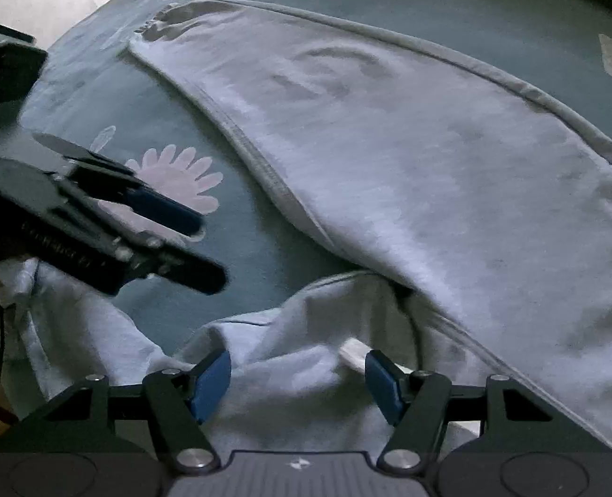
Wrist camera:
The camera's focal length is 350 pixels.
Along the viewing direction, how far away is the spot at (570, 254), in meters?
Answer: roughly 0.167 m
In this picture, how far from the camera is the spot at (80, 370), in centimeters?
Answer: roughly 20.3 cm
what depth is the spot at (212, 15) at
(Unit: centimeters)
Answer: roughly 42.2 cm
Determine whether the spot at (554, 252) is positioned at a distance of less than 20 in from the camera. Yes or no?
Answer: yes
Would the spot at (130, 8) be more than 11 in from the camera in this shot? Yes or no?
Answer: yes
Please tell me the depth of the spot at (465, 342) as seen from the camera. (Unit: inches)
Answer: roughly 6.3 in
